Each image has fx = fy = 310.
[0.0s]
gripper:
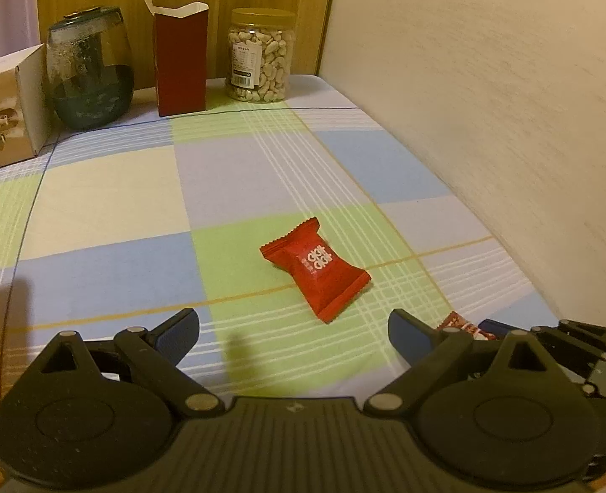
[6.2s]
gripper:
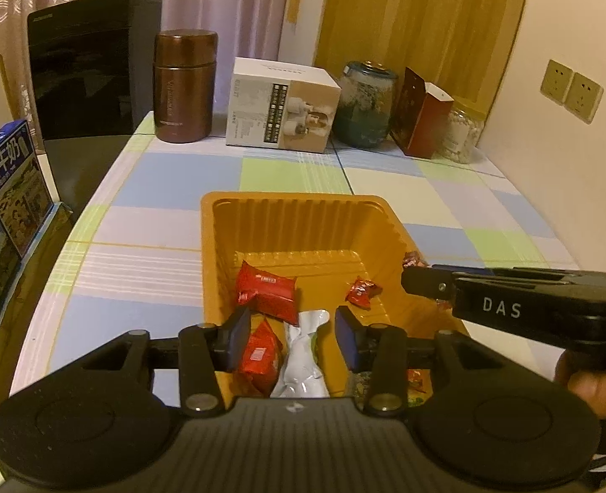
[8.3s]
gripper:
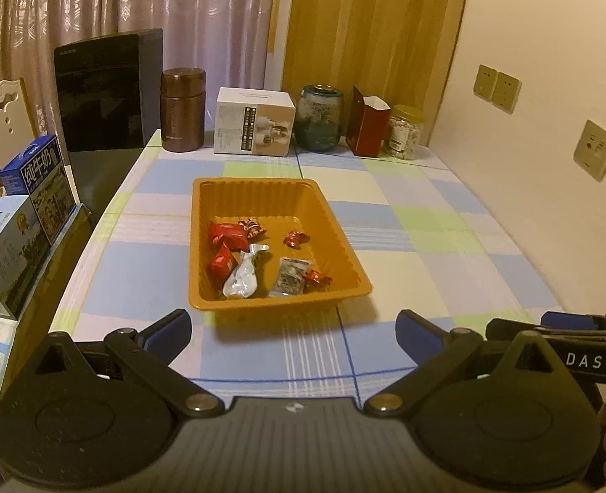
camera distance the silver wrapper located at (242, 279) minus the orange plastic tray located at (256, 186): -124 mm
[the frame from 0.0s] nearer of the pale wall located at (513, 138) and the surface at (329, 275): the surface at (329, 275)
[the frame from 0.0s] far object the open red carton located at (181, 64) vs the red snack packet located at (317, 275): the open red carton
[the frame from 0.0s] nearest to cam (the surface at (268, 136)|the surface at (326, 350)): the surface at (326, 350)
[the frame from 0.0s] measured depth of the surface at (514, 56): 213 mm
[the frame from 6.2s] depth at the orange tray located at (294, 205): 334 mm
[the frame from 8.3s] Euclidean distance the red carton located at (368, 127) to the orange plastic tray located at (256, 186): 388 mm
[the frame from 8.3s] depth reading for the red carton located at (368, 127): 747 mm
